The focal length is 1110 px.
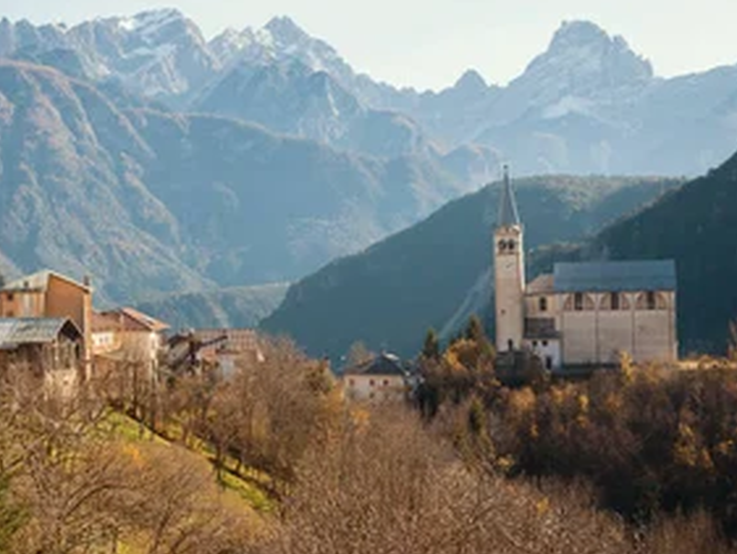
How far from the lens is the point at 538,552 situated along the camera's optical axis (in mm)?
29966

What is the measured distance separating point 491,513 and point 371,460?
2353 centimetres

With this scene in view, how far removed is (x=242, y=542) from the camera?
4502 cm

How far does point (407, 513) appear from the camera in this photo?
40992 mm

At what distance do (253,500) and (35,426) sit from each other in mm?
27203

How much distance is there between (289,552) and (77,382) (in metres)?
36.4

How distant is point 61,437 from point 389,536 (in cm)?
1276

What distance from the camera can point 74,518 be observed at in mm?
30998

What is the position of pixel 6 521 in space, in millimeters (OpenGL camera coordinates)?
(-7329, -4940, -22313)

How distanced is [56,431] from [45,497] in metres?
7.07

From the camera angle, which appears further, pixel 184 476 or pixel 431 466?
pixel 431 466

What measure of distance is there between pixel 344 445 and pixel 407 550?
36477mm

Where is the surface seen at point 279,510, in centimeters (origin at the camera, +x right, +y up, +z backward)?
(-431, -1124, -5343)

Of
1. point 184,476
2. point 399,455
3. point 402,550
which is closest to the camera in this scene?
point 402,550

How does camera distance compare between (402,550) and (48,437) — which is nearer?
(402,550)

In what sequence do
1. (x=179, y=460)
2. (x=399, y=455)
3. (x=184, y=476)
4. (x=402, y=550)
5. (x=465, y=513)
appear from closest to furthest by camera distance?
(x=402, y=550), (x=465, y=513), (x=184, y=476), (x=179, y=460), (x=399, y=455)

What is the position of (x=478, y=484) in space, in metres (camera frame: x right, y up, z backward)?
(4.24, -8.01, -43.09)

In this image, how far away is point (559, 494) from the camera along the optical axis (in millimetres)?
74157

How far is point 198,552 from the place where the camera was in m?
39.4

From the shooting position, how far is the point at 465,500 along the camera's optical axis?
37.4 meters

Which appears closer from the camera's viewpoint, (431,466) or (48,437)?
(48,437)

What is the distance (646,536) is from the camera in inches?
2611

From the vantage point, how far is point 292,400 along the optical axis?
7104 cm
